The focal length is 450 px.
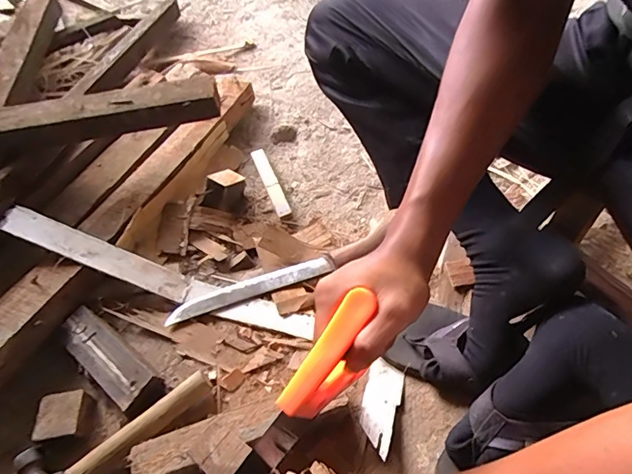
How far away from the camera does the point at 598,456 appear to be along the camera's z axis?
0.728ft

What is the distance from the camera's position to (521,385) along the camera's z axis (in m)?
0.456

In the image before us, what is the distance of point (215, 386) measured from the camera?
558 millimetres

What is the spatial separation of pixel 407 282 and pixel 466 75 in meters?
0.172

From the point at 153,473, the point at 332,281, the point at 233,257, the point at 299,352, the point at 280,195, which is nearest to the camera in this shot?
the point at 332,281

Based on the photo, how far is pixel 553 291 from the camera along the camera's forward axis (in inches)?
19.05

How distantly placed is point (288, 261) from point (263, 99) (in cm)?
43.8

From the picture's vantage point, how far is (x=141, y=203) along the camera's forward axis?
0.700 meters

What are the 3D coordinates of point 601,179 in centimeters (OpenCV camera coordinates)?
(22.6, -4.6, 34.3)

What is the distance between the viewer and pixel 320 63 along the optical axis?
0.597 meters

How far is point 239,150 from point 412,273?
59.7 cm

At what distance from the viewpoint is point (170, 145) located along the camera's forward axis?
0.797 meters

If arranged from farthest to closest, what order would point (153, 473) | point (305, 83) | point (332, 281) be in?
point (305, 83) → point (153, 473) → point (332, 281)

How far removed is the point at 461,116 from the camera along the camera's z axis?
35.1 centimetres

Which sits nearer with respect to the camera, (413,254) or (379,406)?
(413,254)

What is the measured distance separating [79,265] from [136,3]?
919 mm

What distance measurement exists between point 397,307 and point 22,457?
18.49 inches

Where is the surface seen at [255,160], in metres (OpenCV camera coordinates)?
(-0.109, -0.140, 0.828)

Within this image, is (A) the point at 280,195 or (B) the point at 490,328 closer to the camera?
(B) the point at 490,328

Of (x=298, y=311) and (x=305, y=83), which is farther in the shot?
(x=305, y=83)

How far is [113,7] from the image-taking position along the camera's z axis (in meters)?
1.213

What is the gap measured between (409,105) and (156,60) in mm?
706

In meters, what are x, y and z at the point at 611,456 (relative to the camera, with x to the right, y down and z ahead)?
(0.148, 0.110, 0.216)
